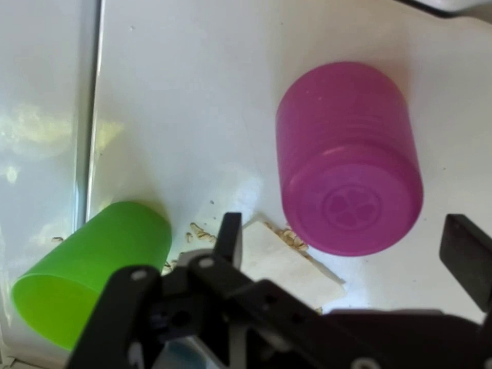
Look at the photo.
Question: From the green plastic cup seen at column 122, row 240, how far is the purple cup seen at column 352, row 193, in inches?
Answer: 6.3

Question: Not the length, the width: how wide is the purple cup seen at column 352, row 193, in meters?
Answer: 0.056

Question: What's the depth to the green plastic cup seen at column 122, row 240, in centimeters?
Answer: 23.8

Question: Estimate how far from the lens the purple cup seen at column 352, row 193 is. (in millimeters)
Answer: 145

